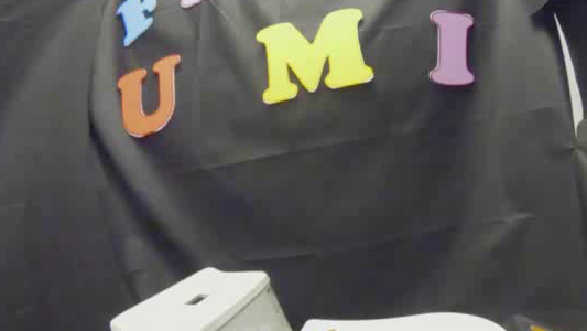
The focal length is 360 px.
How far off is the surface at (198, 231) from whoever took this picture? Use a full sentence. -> The camera is separated from the surface at (198, 231) by 141.1 cm.
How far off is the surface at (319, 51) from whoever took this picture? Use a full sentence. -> From the viewpoint of this photo, the surface at (319, 51) is 124.6 cm away.
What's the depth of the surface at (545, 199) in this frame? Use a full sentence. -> The distance from the camera to the surface at (545, 199) is 92.5 cm.
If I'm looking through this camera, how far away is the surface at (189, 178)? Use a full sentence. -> The surface at (189, 178) sits 142.1 cm from the camera.
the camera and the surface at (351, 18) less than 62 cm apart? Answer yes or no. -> No.
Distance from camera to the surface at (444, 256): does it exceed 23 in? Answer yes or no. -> Yes.
